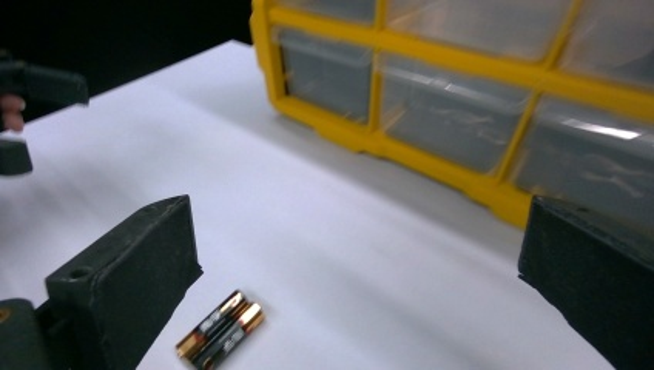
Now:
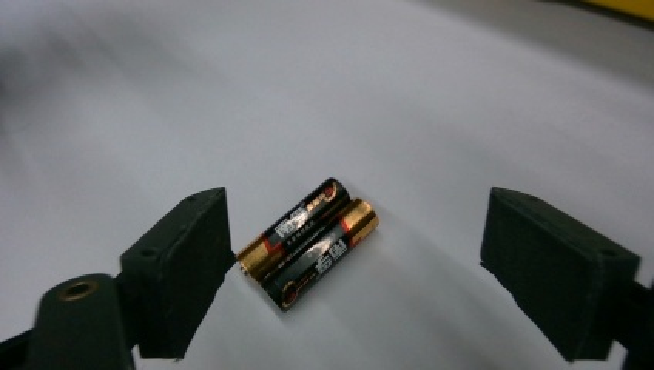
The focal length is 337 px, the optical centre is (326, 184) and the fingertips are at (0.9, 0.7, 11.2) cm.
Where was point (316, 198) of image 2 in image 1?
[227, 303]
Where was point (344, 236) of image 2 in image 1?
[243, 327]
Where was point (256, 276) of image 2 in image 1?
[188, 357]
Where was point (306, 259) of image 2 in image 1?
[218, 344]
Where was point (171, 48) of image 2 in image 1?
[130, 193]
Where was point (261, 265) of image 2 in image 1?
[191, 350]
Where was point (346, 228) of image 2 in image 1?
[244, 322]
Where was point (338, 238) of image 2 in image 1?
[239, 328]
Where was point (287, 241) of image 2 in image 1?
[207, 333]
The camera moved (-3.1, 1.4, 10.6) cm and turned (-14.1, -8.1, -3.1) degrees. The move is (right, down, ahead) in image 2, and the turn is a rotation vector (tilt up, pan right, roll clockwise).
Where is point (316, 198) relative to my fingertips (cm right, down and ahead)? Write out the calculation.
Match in image 1: (227, 303)
Lens distortion: small
With the camera's turn undone = (227, 303) rotated by (14.1, 8.1, 3.1) degrees = (277, 210)
Parallax in x = 277 - 316 = -39 px
Pixels from centre = 277 - 326 = -49 px
Depth = (focal length * move right - pixels from centre * move ahead) / parallax = (337 * (-3.1) - (-49) * 10.6) / (-39) = (-1044.7 - (-519.4)) / (-39) = -525.3 / (-39) = 13.5 cm
Right of the camera = (x - centre x) * depth / focal length = (316 - 326) * 13.5 / 337 = -0.4 cm
Down from the camera = (y - centre y) * depth / focal length = (198 - 184) * 13.5 / 337 = 0.6 cm
From the fingertips = (right, down, depth) - fingertips = (-0.4, 0.6, 13.5) - (0.9, 0.7, 11.2) = (-1.3, -0.1, 2.3) cm
Between the fingers? no
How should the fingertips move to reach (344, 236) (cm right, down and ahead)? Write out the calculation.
Match in image 1: (243, 327)
Lens distortion: small
With the camera's turn undone = (243, 327) rotated by (14.1, 8.1, 3.1) degrees = (291, 232)
Parallax in x = 291 - 344 = -53 px
Pixels from centre = 291 - 326 = -35 px
Depth = (focal length * move right - pixels from centre * move ahead) / parallax = (337 * (-3.1) - (-35) * 10.6) / (-53) = (-1044.7 - (-371)) / (-53) = -673.7 / (-53) = 12.7 cm
Right of the camera = (x - centre x) * depth / focal length = (344 - 326) * 12.7 / 337 = 0.7 cm
Down from the camera = (y - centre y) * depth / focal length = (236 - 184) * 12.7 / 337 = 2.0 cm
From the fingertips = (right, down, depth) - fingertips = (0.7, 2.0, 12.7) - (0.9, 0.7, 11.2) = (-0.2, 1.3, 1.5) cm
Between the fingers? maybe
